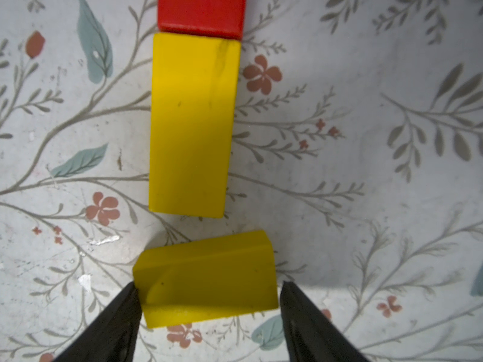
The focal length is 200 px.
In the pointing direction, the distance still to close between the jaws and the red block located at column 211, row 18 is 2.0 cm.
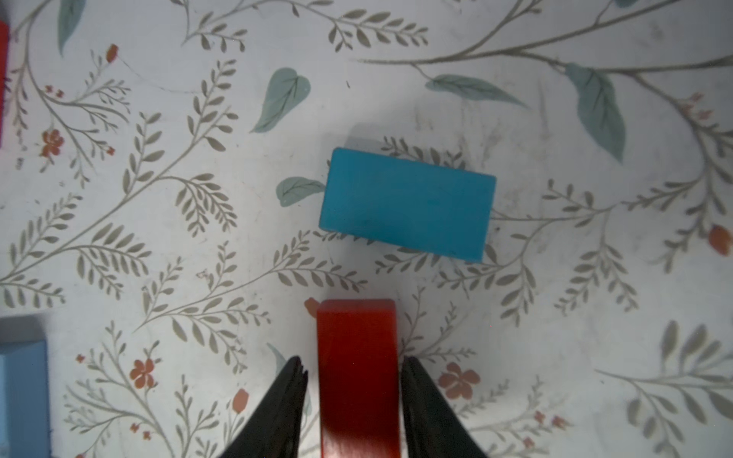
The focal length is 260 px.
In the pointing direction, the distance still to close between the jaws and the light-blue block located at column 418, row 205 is 2.3 cm.
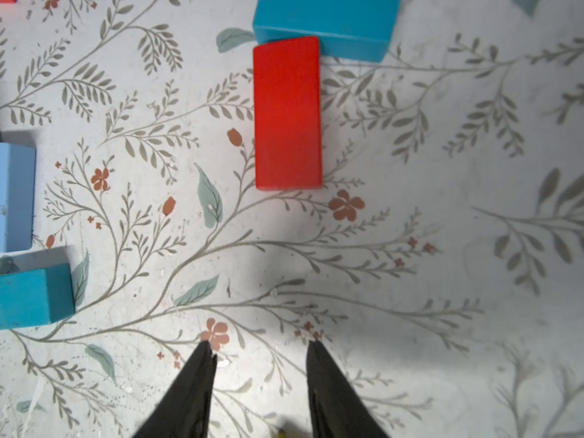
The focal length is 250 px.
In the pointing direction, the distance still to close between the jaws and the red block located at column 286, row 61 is 6.2 cm.
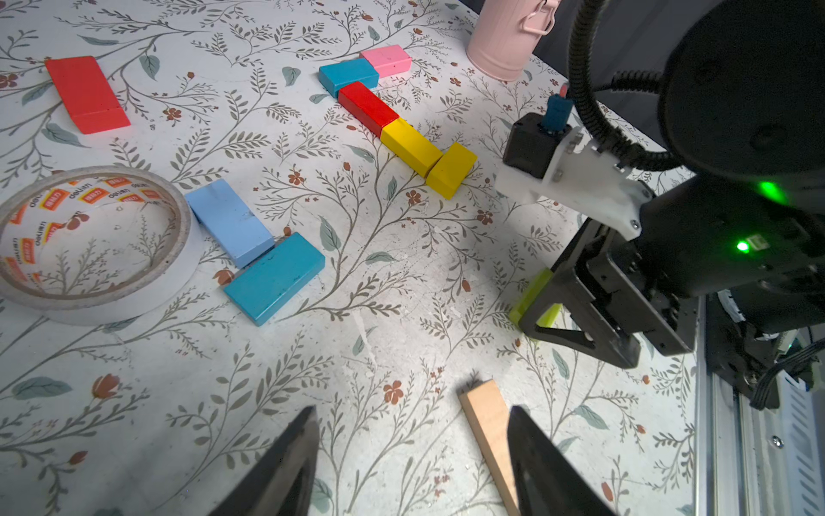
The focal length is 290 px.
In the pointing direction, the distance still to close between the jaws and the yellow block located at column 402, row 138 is 24.7 cm.
